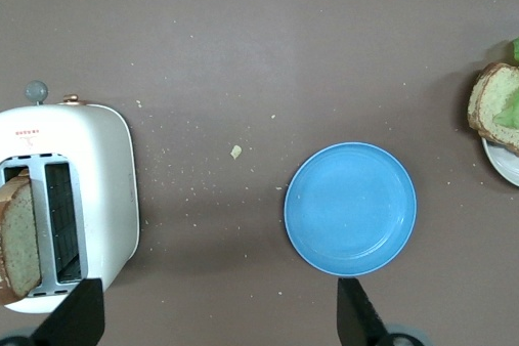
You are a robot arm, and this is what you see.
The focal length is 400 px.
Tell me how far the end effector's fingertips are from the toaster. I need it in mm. approximately 304 mm
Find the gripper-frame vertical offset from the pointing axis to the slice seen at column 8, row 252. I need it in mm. down: 58 mm
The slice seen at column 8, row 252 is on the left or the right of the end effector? left
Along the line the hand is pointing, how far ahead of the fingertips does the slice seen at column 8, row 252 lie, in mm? approximately 182 mm
